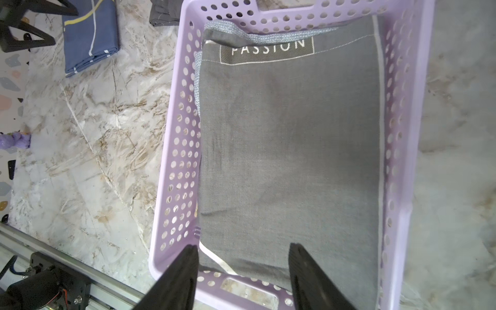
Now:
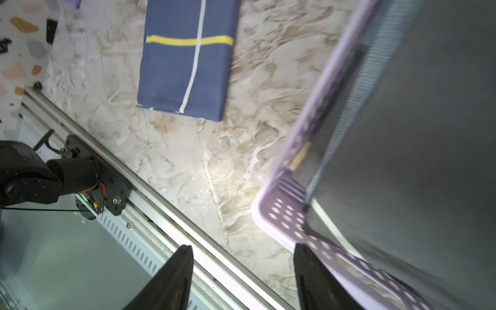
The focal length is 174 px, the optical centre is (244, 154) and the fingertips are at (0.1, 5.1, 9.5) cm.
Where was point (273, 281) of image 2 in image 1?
out of view
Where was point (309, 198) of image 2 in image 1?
[198, 241]
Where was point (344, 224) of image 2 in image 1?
[222, 251]
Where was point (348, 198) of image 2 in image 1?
[216, 230]
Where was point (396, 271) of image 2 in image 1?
[261, 275]
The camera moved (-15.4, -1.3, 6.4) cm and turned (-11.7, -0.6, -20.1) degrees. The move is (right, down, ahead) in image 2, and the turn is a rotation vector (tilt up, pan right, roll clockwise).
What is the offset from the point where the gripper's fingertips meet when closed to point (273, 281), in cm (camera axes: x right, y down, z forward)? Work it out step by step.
Same point in image 1: out of view, so can't triangulate
Depth by eye ≈ 25.4 cm
Right of the camera ≈ 4.2 cm
Down from the camera ≈ 17.3 cm
From the fingertips = (right, down, depth) - fingertips = (4.2, 17.3, 25.4) - (0.1, 5.1, 9.5) = (4.1, 12.2, 15.9) cm
Would the fingertips close on that exact spot? no
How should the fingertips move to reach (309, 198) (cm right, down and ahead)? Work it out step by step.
Same point in image 1: (198, 241)
Lens distortion: small
Without the rotation = (198, 241) rotated by (11.7, 0.6, 20.1) degrees = (184, 182)
Shift in x = 184 - 309 = -125 px
Pixels from centre = 184 - 244 = -60 px
Depth = (focal length × move right - pixels from centre × move ahead) / shift = (174 × (-15.4) - (-60) × 6.4) / (-125) = (-2679.6 - (-384)) / (-125) = -2295.6 / (-125) = 18.4 cm
Right of the camera ≈ 6.9 cm
Down from the camera ≈ 4.3 cm
From the fingertips = (right, down, depth) - fingertips = (6.9, 4.3, 18.4) - (0.1, 5.1, 9.5) = (6.8, -0.8, 8.9) cm
Would the fingertips close on that exact spot? no
